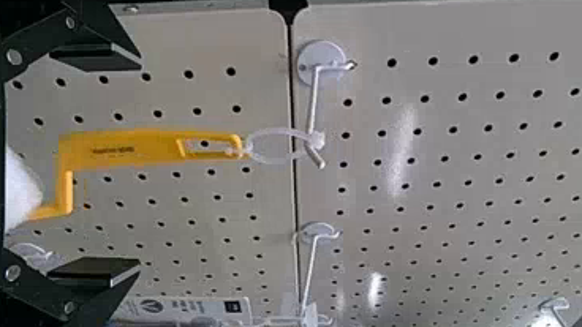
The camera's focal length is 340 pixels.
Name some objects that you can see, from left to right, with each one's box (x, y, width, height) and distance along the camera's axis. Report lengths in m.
- yellow plastic handle brush: [28, 130, 216, 90], 0.169 m
- white pegboard hook: [293, 223, 49, 93], 0.336 m
- white pegboard hook: [297, 41, 60, 128], 0.229 m

